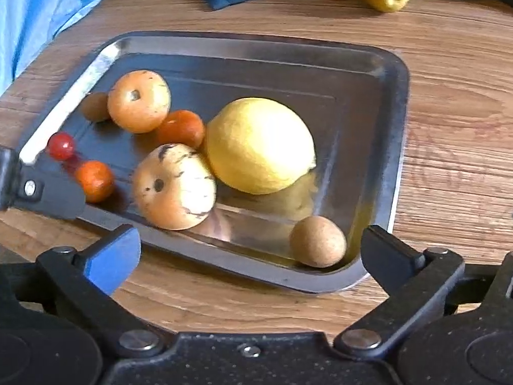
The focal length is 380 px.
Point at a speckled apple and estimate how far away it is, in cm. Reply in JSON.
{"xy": [175, 184], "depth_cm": 20.4}
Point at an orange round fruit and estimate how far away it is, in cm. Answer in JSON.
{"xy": [139, 100], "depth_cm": 27.1}
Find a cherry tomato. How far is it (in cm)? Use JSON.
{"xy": [60, 147], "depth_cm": 27.9}
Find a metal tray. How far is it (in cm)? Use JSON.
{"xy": [395, 103], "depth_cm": 25.0}
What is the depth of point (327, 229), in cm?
18.9
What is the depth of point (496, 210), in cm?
19.4
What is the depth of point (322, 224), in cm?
19.2
